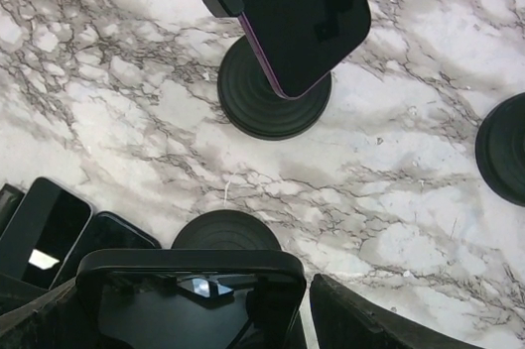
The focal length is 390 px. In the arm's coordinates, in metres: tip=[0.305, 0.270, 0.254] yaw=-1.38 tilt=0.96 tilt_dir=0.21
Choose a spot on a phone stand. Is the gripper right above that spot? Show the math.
Phone stand: at (262, 115)
Spot straight below the gripper: (203, 283)
Gap right in the picture ≈ 0.042 m
Gap up in the picture ≈ 0.154 m
Picture right, in the arm's axes = (cos(yaw), sin(yaw)) = (cos(-1.38), sin(-1.38)) = (0.190, -0.982)
Picture up, in the arm's axes = (-sin(yaw), cos(yaw)) = (0.982, 0.190)
Move = gap right × picture right + gap up × picture up = 0.042 × (0.190, -0.982) + 0.154 × (0.982, 0.190) = (0.159, -0.012) m
New position = tip + move = (0.305, 0.270) + (0.159, -0.012) = (0.464, 0.258) m
Length of the move = √(0.159² + (-0.012)²) = 0.159 m
Lined up (within 0.02 m)? 0.159 ≥ 0.02, so no
